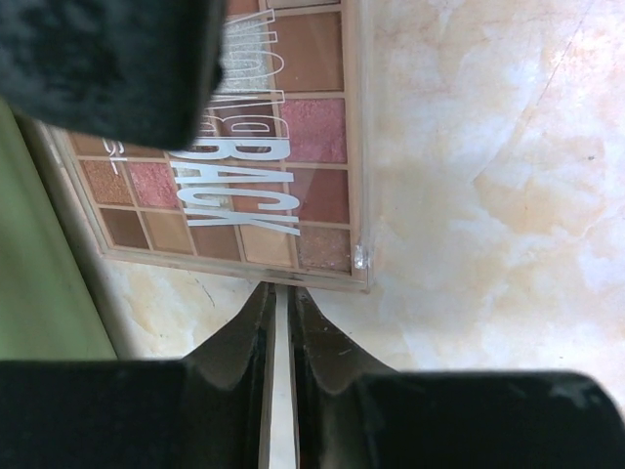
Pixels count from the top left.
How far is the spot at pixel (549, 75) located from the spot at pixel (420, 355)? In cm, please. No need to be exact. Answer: 9 cm
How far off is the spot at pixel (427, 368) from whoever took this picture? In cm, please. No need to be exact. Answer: 15 cm
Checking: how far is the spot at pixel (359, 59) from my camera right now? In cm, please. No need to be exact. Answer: 11 cm
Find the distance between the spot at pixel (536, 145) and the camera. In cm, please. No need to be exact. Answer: 11 cm
